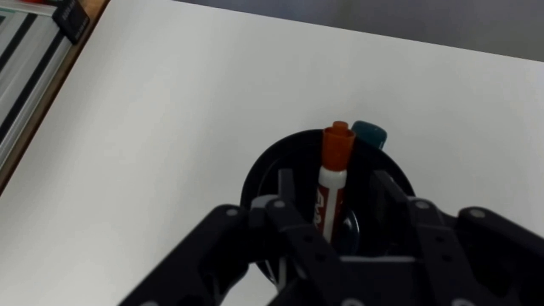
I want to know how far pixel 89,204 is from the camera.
I'd estimate 26.4 cm.
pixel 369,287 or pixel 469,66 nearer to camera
I'd say pixel 369,287.
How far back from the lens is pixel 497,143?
Its depth is about 29.9 cm.
